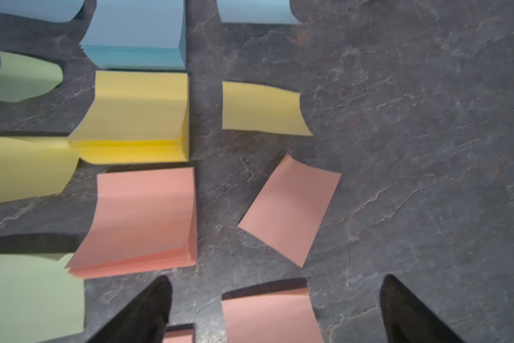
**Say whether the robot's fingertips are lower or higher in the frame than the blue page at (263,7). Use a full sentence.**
The robot's fingertips are lower in the frame.

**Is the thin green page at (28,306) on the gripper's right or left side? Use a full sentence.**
Aligning the TCP with the thin green page at (28,306) requires a shift to the left.

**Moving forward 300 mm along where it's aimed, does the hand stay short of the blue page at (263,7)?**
no

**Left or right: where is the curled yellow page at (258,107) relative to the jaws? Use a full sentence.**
Relative to the gripper, the curled yellow page at (258,107) is on the left.

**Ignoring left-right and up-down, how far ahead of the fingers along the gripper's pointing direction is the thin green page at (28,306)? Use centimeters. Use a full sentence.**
Along the gripper's pointing direction, the thin green page at (28,306) lies ahead of the fingertips by 5 cm.

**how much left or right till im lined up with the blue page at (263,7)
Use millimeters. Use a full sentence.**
The off-center distance of the blue page at (263,7) from the gripper centerline is 13 mm left.

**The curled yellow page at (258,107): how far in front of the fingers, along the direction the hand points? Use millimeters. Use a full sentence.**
The remaining forward travel before the fingers are even with the curled yellow page at (258,107) is 163 mm.

